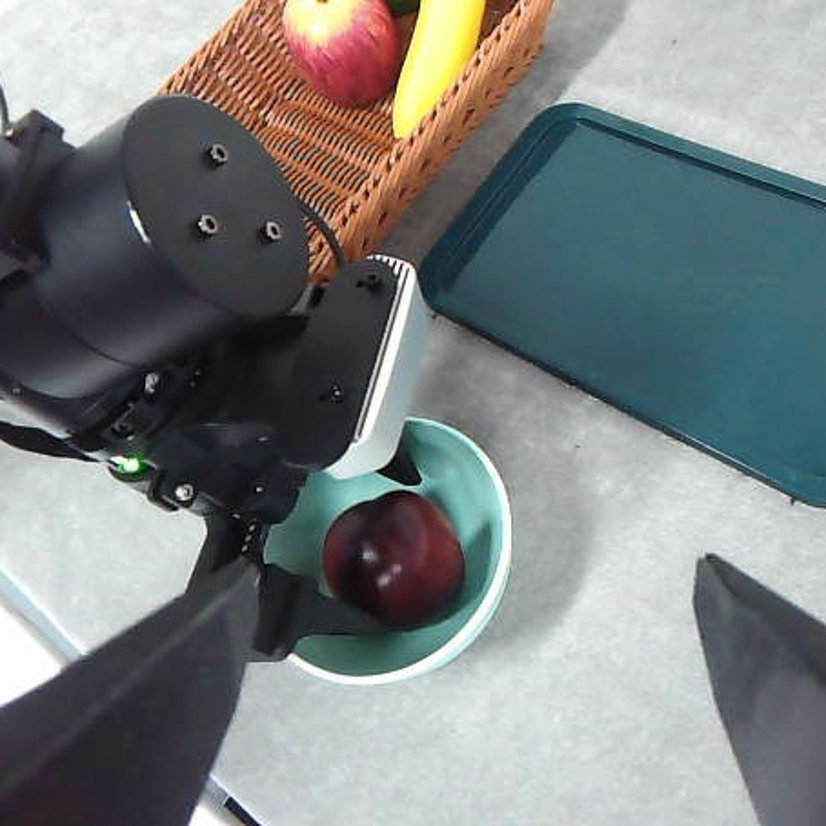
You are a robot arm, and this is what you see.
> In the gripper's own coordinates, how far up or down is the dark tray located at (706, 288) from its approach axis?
Move 1.4 in down.
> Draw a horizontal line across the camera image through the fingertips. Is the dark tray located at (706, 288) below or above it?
The dark tray located at (706, 288) appears above the fingertips in the camera image.
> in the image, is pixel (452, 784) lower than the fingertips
Yes.
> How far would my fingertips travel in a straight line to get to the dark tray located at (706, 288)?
Estimated at 13.6 in.
